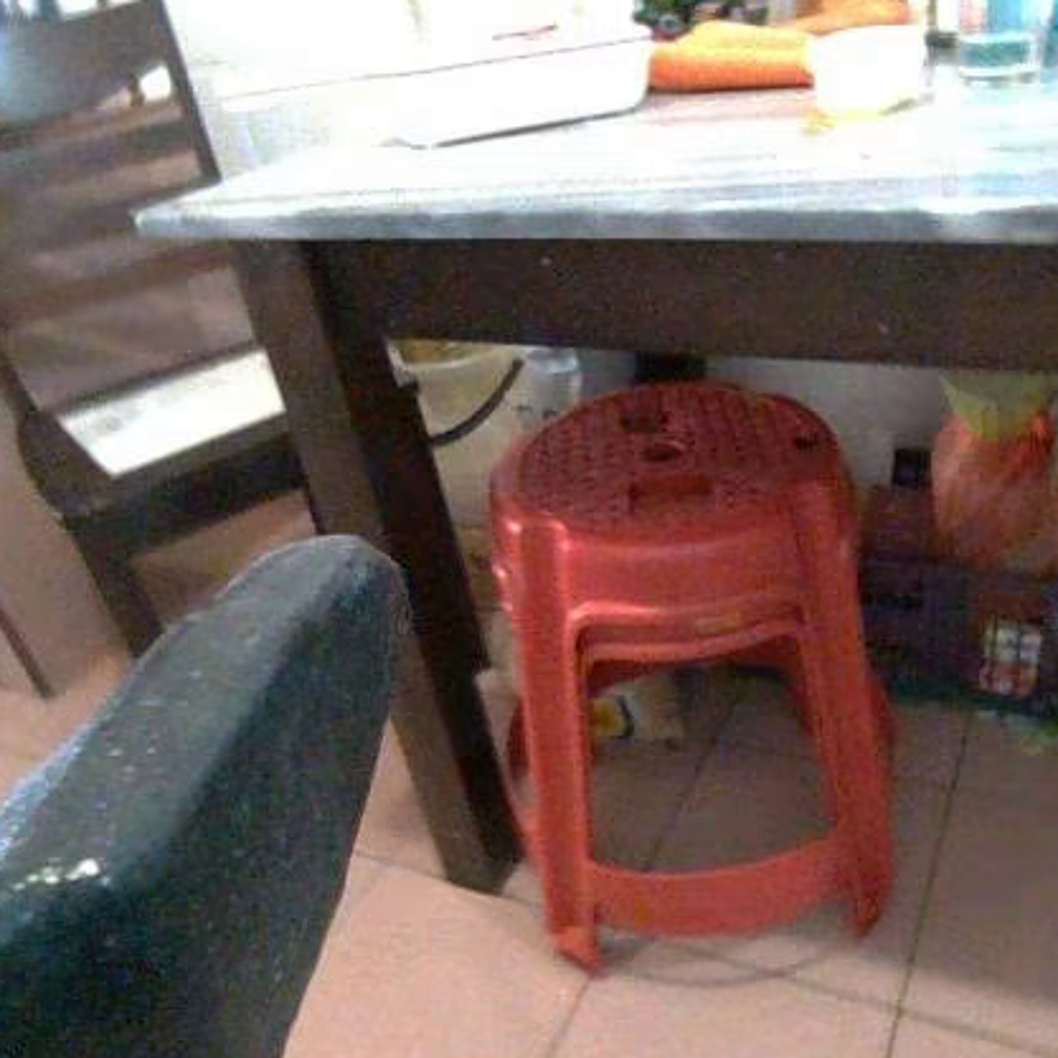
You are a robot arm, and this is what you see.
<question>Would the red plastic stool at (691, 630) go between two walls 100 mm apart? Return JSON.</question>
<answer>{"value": false}</answer>
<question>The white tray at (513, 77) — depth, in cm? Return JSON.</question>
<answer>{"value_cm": 75.7}</answer>
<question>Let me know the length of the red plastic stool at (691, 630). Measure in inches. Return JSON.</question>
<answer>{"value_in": 19.5}</answer>
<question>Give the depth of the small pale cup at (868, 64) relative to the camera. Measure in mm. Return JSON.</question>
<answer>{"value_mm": 676}</answer>
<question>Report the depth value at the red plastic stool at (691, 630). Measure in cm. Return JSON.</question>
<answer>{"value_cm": 76.4}</answer>
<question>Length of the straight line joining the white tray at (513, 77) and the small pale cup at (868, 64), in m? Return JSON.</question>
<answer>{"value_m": 0.262}</answer>
